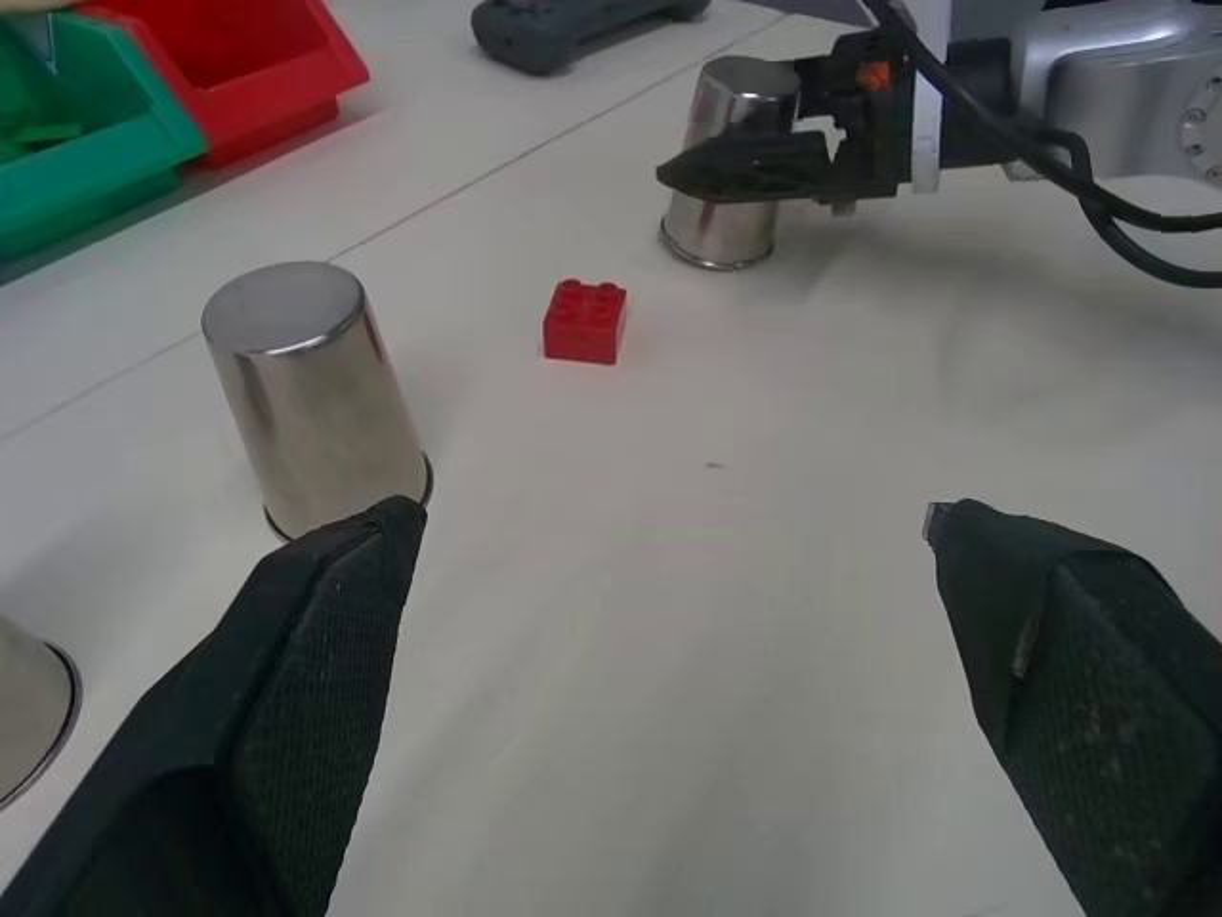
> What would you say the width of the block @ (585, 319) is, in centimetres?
3.2 cm
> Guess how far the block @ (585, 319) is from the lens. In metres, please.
0.312 m
